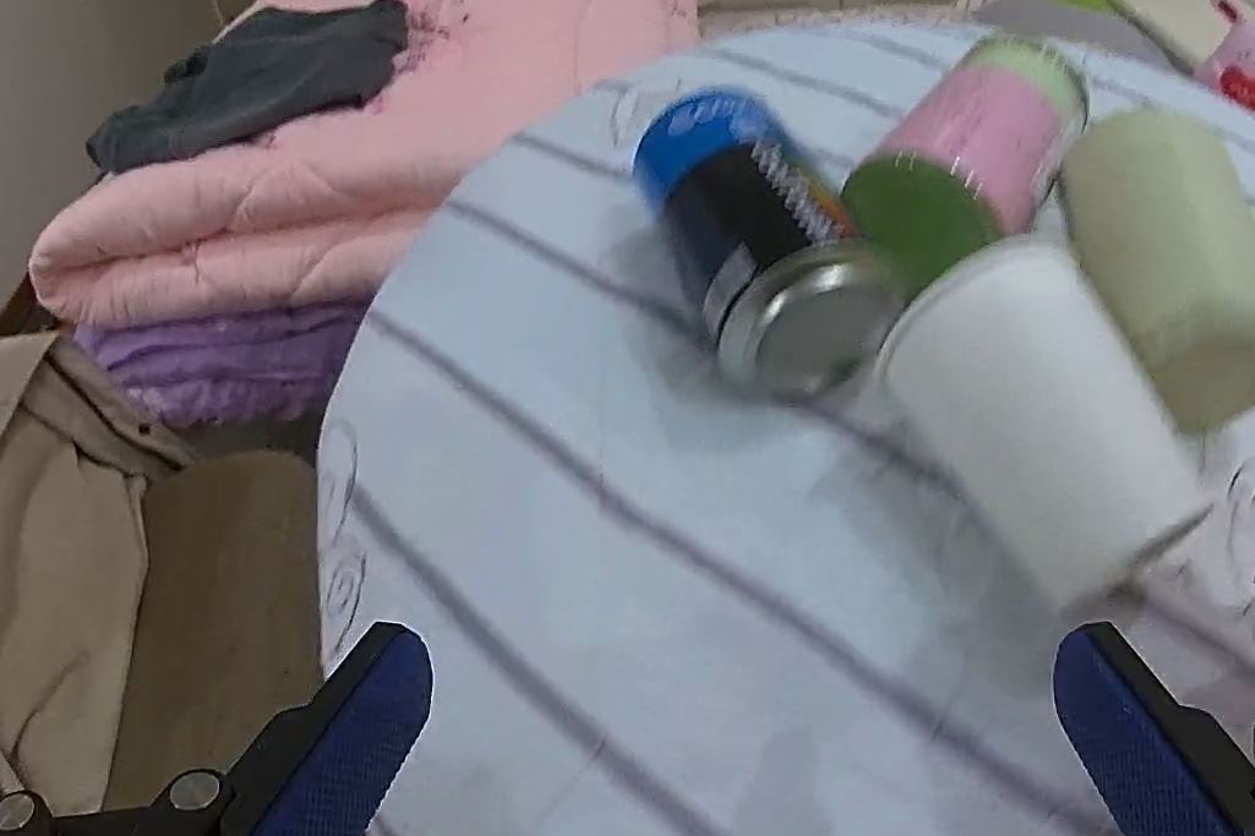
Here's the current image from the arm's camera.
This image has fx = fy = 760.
Prompt: Teleop here, how wide is the blue-black can @ column 791, row 294 so I can set the jaws (cm)?
Response: 5.6 cm

Prompt: Give me the depth of the blue-black can @ column 791, row 294. I need it in cm.
Response: 21.4 cm

